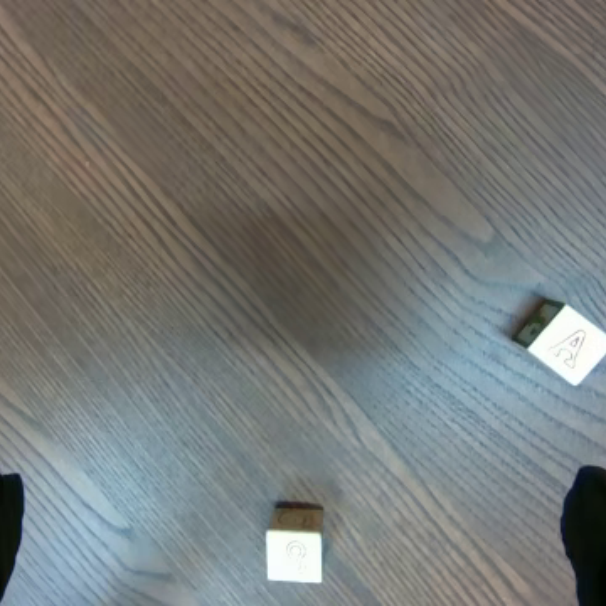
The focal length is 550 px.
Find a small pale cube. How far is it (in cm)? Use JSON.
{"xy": [293, 536], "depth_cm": 30.3}
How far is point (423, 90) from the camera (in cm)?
30.2
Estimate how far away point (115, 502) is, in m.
0.350
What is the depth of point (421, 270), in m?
0.310
